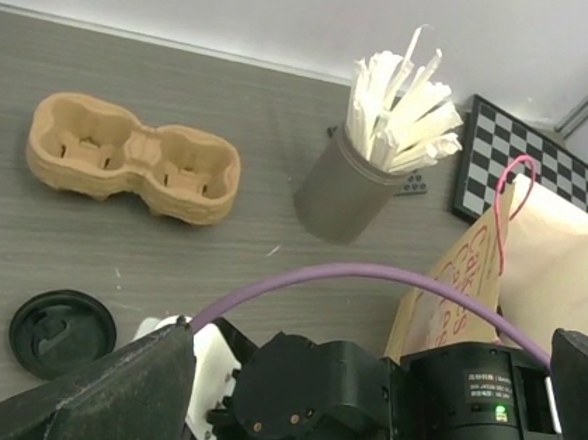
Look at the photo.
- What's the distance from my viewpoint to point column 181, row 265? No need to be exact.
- about 0.71 metres
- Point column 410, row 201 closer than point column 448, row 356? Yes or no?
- no
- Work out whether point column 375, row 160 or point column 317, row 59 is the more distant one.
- point column 317, row 59
